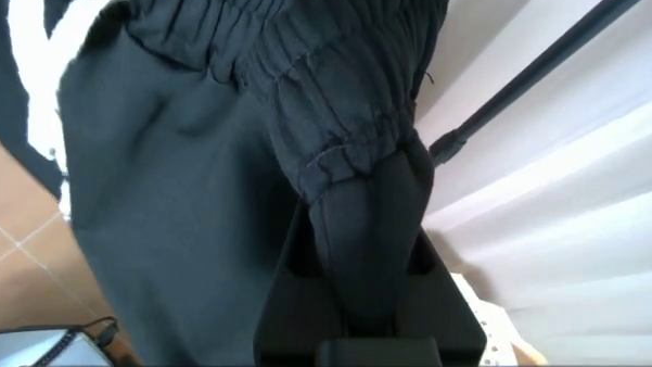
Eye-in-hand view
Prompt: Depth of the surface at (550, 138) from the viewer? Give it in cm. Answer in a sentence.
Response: The camera sees the surface at (550, 138) at a depth of 69.0 centimeters.

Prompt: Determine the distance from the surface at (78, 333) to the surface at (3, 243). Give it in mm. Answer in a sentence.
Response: The real-world distance between the surface at (78, 333) and the surface at (3, 243) is approximately 465 millimeters.

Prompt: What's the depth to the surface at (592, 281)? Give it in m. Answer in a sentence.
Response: The distance from the camera to the surface at (592, 281) is 0.901 meters.

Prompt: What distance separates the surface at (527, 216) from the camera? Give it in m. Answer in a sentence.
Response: The range from the camera to the surface at (527, 216) is 0.880 meters.

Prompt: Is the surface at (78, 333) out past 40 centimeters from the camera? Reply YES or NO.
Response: YES

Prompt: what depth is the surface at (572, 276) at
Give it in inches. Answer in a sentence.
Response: The z-distance from the camera to the surface at (572, 276) is 36.6 inches.

